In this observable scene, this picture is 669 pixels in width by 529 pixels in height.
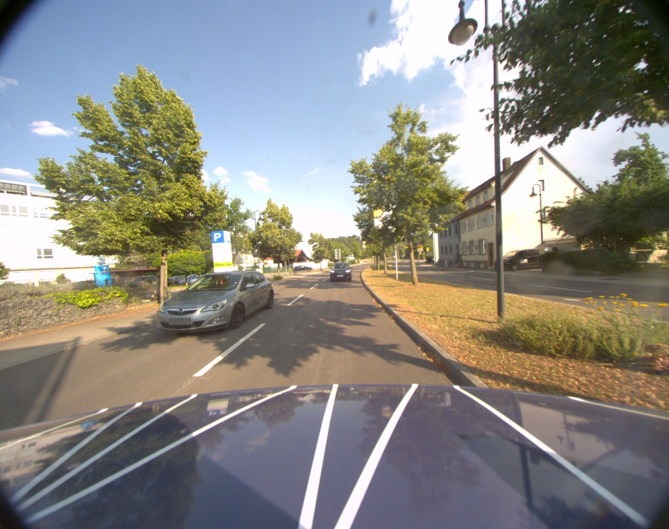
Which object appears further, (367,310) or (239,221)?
(239,221)

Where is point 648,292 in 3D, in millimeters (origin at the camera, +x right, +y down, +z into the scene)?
(12576, 1030, 9445)

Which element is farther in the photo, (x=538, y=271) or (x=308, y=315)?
(x=538, y=271)

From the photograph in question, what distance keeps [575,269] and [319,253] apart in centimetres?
3719

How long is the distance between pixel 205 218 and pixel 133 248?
13.2 feet

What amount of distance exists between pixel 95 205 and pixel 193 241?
11.0ft

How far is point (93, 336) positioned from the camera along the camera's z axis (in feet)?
19.8

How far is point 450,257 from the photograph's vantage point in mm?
37831

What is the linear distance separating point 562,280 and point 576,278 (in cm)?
126

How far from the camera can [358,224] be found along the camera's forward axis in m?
24.2

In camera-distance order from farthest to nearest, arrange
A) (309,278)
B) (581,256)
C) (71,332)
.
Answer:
(309,278), (581,256), (71,332)

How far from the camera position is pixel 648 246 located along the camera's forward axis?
17114 millimetres

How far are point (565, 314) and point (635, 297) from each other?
5548 millimetres

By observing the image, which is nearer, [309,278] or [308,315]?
[308,315]

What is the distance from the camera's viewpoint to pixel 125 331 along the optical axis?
6.54 m

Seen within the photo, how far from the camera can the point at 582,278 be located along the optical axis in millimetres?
14464

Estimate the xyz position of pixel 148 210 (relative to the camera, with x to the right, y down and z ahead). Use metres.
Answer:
(-6.56, -1.98, 8.22)

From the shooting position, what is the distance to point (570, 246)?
21137 mm

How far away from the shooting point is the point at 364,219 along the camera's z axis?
25015 mm

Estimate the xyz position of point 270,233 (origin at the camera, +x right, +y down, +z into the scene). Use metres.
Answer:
(-5.94, -3.06, 21.29)

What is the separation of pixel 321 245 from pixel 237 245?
128ft

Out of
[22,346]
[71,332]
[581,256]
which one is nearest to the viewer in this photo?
[22,346]

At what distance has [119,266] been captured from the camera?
50147mm
